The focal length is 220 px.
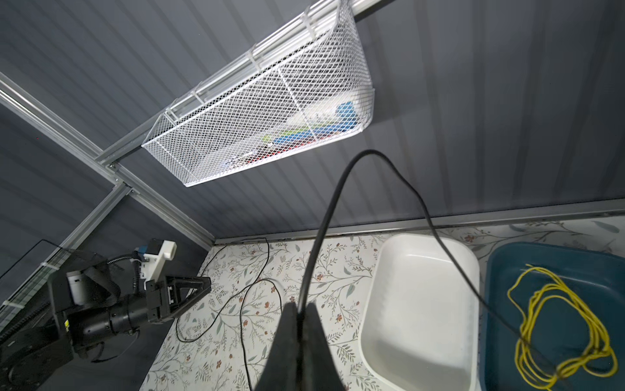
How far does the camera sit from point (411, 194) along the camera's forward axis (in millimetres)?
497

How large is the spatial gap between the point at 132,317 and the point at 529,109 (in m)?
0.69

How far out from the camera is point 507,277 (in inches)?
14.75

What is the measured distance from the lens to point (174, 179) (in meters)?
0.70

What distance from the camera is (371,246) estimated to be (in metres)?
0.55

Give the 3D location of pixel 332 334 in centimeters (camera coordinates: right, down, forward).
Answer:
(6.8, 28.9, 46.9)

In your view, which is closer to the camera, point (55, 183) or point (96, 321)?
point (96, 321)

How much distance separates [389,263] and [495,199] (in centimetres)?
24.9

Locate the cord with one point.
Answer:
[325, 220]

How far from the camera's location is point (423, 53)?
30.2 centimetres

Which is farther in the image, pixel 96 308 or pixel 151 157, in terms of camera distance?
pixel 151 157

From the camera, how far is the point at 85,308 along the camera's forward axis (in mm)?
350

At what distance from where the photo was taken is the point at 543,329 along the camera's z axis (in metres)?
0.32

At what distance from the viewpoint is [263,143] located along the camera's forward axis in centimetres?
36.2

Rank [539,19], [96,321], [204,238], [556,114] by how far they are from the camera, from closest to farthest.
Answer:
[539,19], [556,114], [96,321], [204,238]

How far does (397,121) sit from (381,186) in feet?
0.53

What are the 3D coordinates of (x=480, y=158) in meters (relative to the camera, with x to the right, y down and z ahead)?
(0.323, -0.054, 0.393)
